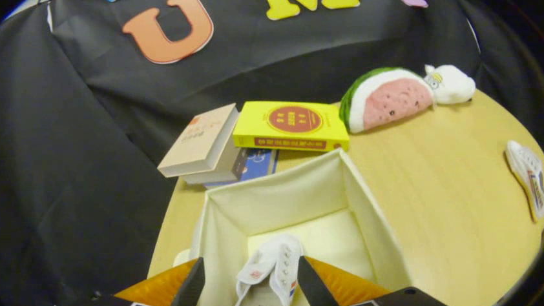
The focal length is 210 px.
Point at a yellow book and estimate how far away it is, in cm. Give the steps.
Position in the image: (278, 125)
Edge pixels: (236, 123), (345, 128)
Span in the image = sqrt((345 - 236)**2 + (128 - 123)**2) = 109 px
True span ~ 26.3 cm
Depth = focal length * true span / span in the image = 210 * 26.3 / 109 = 50.7 cm
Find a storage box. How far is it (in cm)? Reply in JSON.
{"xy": [310, 201], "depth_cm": 30.8}
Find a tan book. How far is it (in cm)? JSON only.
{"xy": [192, 156], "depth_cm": 47.4}
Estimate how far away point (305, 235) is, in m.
0.337
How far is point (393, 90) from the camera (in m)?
0.386
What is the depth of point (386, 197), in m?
0.327
